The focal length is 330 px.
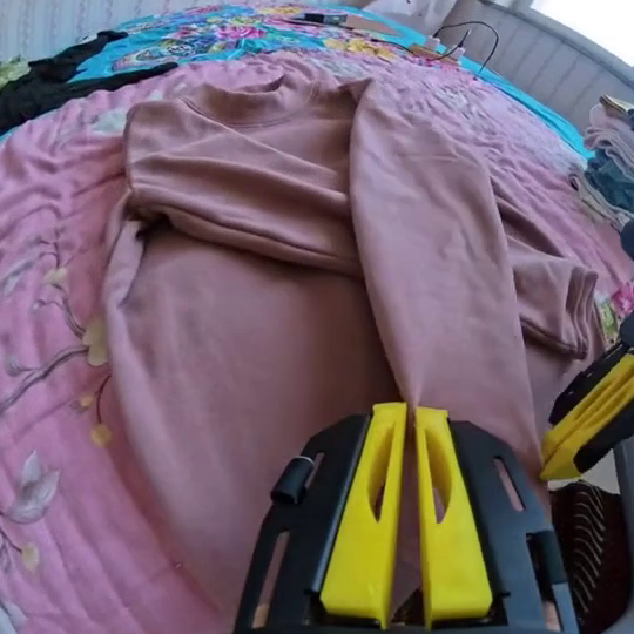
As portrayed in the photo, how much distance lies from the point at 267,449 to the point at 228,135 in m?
0.324

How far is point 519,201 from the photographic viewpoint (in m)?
0.419

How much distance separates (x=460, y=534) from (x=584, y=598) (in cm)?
32.9

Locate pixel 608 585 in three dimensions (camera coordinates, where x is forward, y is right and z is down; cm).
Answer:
(15.8, 27.7, 25.8)

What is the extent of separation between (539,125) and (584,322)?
82.0 centimetres

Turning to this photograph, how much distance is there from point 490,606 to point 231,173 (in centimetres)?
33.4

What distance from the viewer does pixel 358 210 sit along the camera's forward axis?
269mm

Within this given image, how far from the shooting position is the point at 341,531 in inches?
2.63

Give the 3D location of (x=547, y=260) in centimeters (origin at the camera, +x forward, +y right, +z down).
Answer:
(30.5, 24.4, -7.7)

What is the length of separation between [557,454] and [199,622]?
0.244 meters

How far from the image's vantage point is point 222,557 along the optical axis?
160mm

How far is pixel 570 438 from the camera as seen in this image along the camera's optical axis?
0.142 m

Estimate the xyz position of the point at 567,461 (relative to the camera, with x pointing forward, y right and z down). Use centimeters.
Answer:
(13.6, 14.0, 7.8)

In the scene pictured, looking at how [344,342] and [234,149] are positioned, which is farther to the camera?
[234,149]

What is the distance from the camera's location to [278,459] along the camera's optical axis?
195 millimetres

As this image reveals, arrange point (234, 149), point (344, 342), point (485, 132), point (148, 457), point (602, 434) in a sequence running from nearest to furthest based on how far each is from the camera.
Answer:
point (602, 434)
point (148, 457)
point (344, 342)
point (234, 149)
point (485, 132)

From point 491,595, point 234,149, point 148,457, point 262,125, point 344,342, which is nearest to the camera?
point 491,595

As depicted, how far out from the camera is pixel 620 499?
0.224 meters

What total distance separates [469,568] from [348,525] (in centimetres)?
3.1

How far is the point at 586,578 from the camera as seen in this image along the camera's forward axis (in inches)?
7.03

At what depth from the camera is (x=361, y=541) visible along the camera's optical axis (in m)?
0.063

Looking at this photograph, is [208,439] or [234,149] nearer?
[208,439]

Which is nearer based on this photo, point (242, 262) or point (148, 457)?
point (148, 457)
